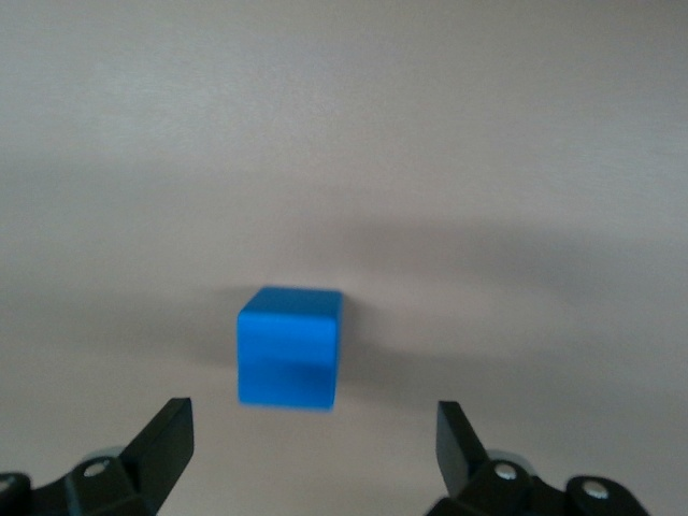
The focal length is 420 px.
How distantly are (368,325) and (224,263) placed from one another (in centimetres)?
9.2

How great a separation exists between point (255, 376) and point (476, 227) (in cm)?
14.3

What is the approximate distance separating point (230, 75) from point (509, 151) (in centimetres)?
15.5

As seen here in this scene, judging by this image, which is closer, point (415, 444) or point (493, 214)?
point (493, 214)

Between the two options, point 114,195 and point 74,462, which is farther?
point 74,462

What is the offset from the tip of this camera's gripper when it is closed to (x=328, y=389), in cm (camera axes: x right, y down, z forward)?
(0.2, 0.5, 4.3)

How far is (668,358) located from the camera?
24.3cm

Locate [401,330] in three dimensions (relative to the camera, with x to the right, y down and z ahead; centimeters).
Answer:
(3.3, 4.2, 24.8)

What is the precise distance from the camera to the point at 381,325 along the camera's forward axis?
247 millimetres

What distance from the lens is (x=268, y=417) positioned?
26.3 cm

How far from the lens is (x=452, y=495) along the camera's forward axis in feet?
0.42

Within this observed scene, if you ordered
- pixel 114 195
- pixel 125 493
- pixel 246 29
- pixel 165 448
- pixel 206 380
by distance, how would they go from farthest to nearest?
1. pixel 206 380
2. pixel 114 195
3. pixel 246 29
4. pixel 165 448
5. pixel 125 493

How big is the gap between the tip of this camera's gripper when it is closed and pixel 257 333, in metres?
0.06

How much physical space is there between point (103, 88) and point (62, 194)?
6.5cm

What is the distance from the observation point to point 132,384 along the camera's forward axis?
0.862 ft

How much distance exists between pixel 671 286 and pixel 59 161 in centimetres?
35.7

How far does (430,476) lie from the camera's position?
266 millimetres

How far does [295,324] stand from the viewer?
0.20m

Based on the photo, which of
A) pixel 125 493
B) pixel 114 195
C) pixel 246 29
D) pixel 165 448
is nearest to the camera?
pixel 125 493

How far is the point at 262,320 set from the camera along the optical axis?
0.20 m

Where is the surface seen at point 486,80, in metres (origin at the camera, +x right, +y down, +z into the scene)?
(0.073, -0.094, 0.217)

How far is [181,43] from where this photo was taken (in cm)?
22.0

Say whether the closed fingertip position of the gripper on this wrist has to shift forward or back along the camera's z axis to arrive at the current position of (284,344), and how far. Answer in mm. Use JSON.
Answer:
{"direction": "forward", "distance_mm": 39}

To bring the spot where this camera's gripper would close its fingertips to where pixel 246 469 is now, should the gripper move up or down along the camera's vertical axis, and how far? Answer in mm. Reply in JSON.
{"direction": "down", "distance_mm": 78}

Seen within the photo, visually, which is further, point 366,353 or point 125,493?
point 366,353

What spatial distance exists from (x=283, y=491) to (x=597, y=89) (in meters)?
0.30

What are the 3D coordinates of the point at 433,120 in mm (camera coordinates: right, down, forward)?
(47, -74, 223)
